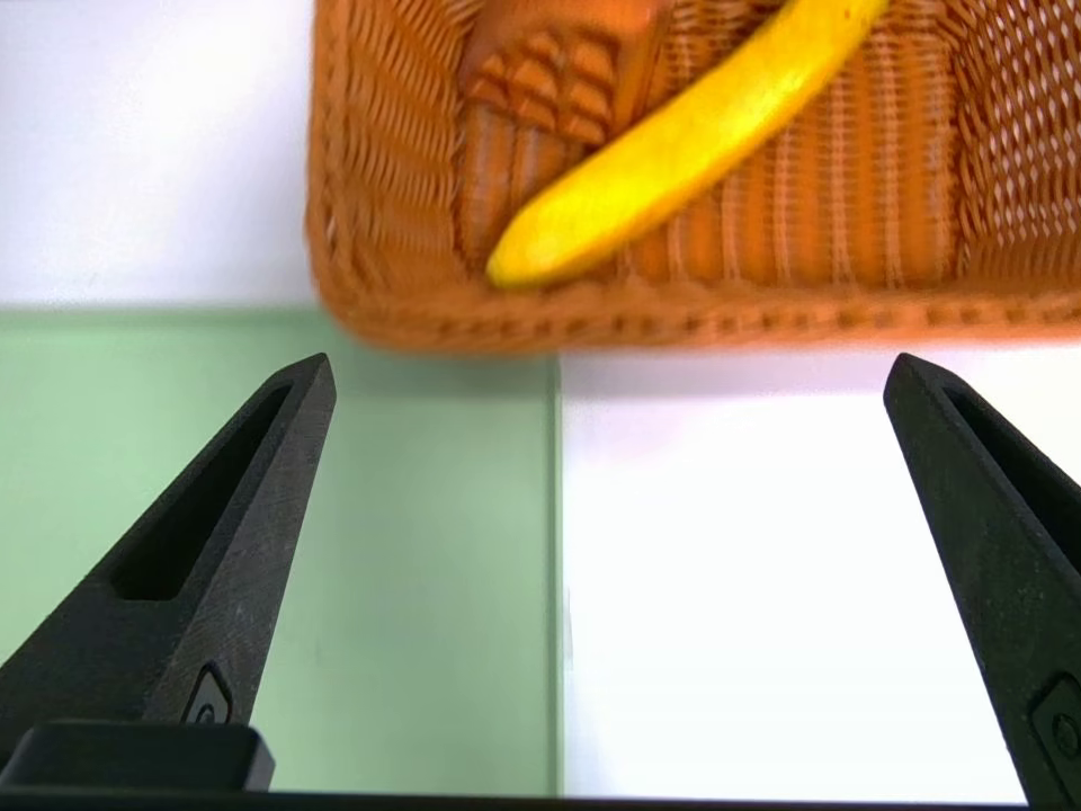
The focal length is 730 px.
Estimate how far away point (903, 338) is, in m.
0.24
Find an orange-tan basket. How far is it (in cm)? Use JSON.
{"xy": [961, 206], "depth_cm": 31.3}
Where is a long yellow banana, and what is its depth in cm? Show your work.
Pixel: (631, 187)
Edges: (664, 107), (719, 178)
Size in the image = sqrt((719 - 664)**2 + (178 - 107)**2) = 90 px
Real size ~ 3.8 cm
Depth = focal length * real size / size in the image = 730 * 3.8 / 90 = 30.8 cm
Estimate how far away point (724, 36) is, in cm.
32.7
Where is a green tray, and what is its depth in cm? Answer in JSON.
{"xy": [15, 424], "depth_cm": 34.1}
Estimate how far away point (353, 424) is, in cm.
33.3
